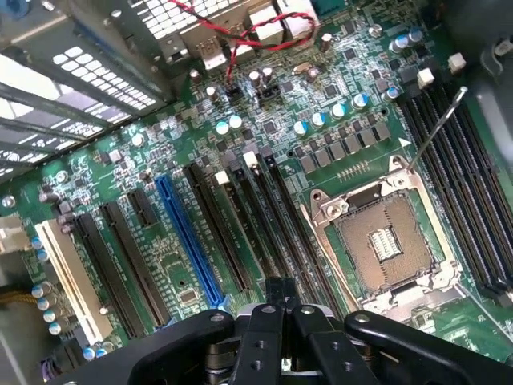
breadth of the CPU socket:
3 in.
